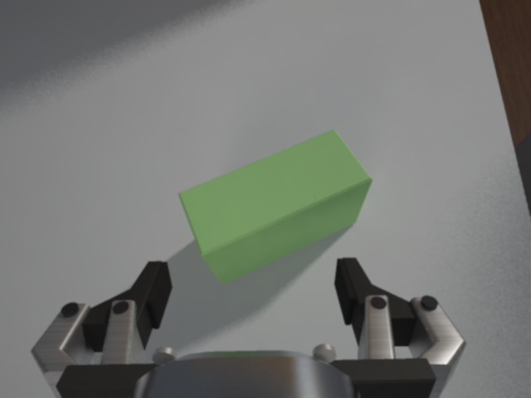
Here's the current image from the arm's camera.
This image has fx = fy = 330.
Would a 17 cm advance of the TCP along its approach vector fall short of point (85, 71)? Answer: yes
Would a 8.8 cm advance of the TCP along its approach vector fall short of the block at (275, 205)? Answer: no
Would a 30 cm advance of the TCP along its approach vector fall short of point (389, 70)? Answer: no
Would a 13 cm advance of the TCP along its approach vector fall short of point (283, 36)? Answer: yes
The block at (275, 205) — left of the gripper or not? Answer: no
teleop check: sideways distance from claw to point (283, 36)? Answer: 0.026 m to the right or so.
